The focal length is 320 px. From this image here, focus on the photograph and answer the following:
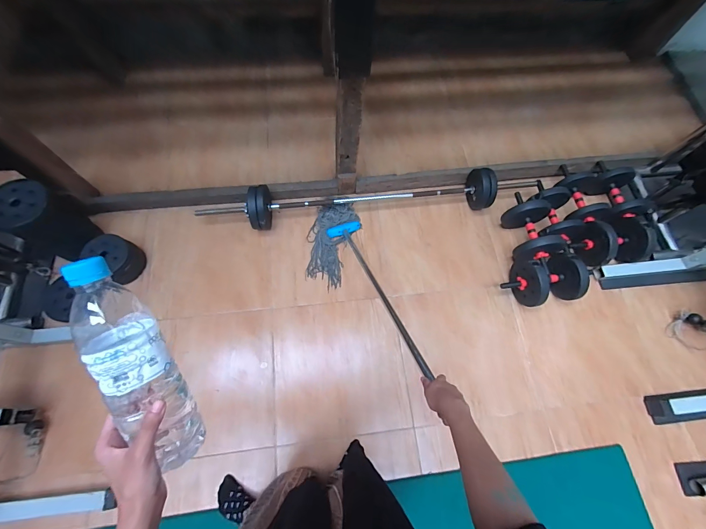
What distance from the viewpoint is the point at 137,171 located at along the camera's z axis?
4.695 feet

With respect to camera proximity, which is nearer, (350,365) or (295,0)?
(350,365)

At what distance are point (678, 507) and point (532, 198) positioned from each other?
46.14 inches

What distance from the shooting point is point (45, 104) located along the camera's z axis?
1290 mm

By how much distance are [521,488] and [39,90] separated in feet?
7.61

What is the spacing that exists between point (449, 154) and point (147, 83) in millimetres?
1515

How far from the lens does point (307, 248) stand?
1373mm

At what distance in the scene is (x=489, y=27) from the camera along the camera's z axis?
174.6cm

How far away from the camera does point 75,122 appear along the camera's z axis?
4.657 ft

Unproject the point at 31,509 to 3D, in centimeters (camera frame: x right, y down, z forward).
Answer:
(-103.5, 79.1, 102.2)

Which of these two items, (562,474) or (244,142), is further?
(244,142)

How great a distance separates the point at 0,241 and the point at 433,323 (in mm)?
1616

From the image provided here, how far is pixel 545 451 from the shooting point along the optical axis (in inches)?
44.08

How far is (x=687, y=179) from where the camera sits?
1.24m

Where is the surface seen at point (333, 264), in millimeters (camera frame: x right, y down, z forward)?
(-81, -1, 1346)

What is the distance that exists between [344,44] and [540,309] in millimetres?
1184

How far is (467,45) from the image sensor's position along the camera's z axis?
182.1cm

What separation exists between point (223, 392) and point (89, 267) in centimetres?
102.7

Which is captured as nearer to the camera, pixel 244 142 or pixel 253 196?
pixel 253 196

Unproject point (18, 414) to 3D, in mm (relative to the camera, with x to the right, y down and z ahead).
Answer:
(-1028, 460, 975)

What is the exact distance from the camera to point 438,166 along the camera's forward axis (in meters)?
1.55
